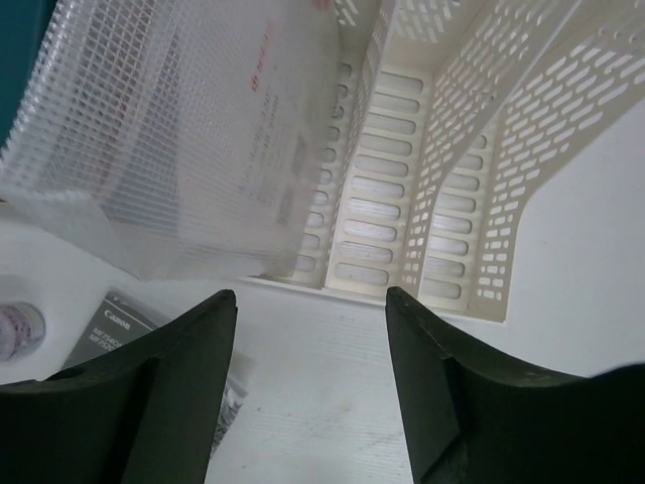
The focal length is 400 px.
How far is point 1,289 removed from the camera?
412mm

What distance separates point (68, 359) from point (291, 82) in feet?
1.189

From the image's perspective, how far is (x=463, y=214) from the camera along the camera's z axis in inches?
17.00

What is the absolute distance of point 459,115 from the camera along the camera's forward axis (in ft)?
1.106

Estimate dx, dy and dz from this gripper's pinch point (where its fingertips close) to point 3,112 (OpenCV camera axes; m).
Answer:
(-0.149, -0.083, 0.040)

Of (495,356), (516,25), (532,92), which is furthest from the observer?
(532,92)

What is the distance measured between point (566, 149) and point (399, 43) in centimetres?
19.3

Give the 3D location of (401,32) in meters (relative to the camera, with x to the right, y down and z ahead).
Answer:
(0.073, -0.201, 0.375)

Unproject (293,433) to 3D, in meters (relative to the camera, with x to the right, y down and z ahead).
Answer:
(-0.033, 0.200, 0.423)

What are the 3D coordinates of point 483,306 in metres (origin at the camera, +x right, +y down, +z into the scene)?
(0.156, 0.060, 0.392)

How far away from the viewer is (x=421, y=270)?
34.9 centimetres

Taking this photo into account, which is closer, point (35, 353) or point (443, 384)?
point (443, 384)

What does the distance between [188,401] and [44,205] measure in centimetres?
6.7

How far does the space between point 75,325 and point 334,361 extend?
27.5 centimetres

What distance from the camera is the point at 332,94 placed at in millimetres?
401

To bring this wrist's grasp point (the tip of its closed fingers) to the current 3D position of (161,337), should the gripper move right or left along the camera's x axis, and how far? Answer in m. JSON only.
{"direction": "left", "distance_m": 0.034}

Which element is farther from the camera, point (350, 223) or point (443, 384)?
point (350, 223)

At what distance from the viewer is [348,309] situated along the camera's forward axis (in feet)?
1.407

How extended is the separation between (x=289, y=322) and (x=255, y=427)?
0.383ft

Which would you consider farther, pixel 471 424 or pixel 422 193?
pixel 422 193

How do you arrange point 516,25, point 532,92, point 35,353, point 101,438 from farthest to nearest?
point 35,353, point 532,92, point 516,25, point 101,438

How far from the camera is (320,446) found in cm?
42.3

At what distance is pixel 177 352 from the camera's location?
91 mm

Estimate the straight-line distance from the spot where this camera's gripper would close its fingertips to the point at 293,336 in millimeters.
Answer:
288

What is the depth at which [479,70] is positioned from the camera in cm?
30.7

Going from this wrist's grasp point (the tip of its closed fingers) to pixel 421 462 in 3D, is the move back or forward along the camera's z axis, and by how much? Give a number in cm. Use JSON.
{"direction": "back", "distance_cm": 5.2}

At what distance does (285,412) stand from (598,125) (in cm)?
37.8
